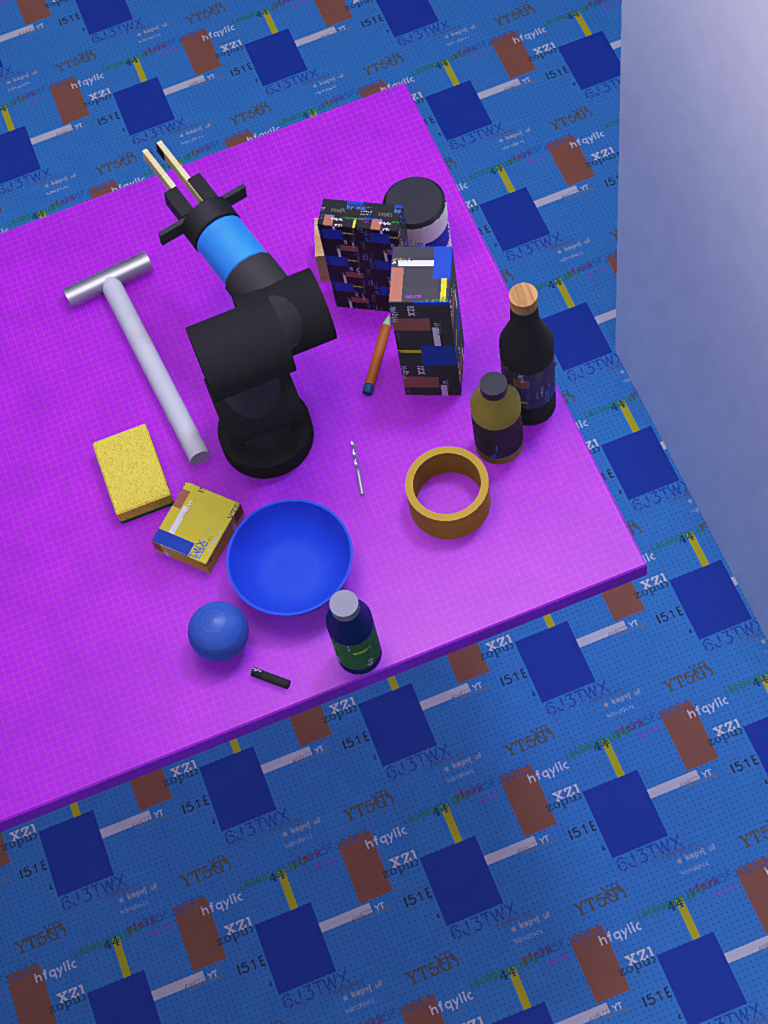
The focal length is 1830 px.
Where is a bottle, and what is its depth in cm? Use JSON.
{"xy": [496, 419], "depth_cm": 199.9}
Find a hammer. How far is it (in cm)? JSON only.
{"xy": [141, 344], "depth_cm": 217.9}
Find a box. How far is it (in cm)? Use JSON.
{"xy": [361, 250], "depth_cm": 208.2}
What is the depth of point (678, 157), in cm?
240.1
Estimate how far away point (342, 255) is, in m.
2.099
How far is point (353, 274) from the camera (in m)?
2.131
